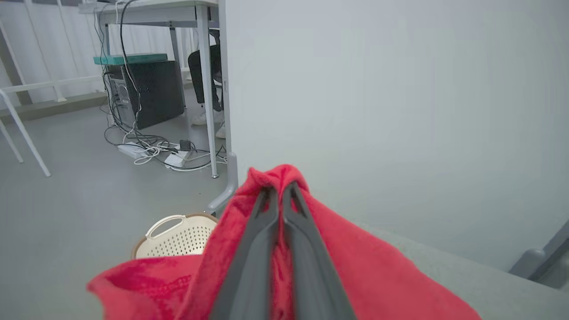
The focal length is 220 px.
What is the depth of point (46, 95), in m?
1.888
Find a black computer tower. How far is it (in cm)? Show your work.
Position in the image: (157, 77)
Edges: (112, 98), (182, 88)
Size in the image = sqrt((182 - 112)**2 + (98 - 88)**2) = 71 px
Actual size ~ 54.6 cm
Distance = focal length * actual size / size in the image = 220 * 54.6 / 71 = 169.2 cm
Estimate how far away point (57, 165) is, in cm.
120.9
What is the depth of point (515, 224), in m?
0.516
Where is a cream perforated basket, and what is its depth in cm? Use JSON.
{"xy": [180, 241], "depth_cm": 68.2}
